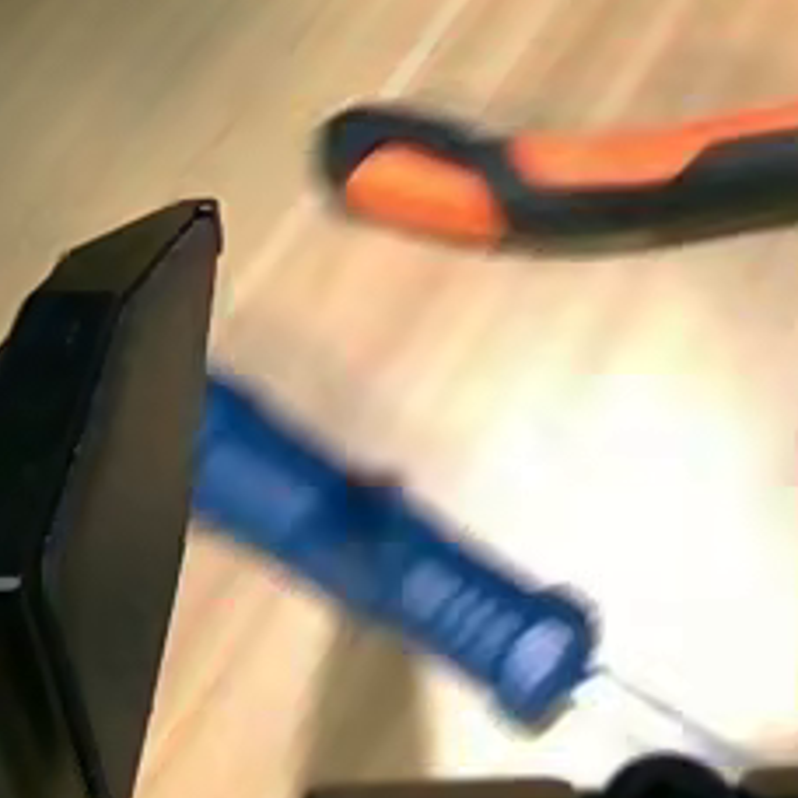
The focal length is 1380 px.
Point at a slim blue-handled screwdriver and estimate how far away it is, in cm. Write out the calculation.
Location: (390, 561)
Edge pixels: (419, 654), (486, 551)
Span in the image = √((486 − 419)² + (654 − 551)²) = 123 px
Real span ≈ 1.7 cm
Distance = focal length × real span / span in the image = 1380 × 1.7 / 123 = 19.1 cm
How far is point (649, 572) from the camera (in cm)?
20.2
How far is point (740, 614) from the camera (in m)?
0.198
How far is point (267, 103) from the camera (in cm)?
23.7
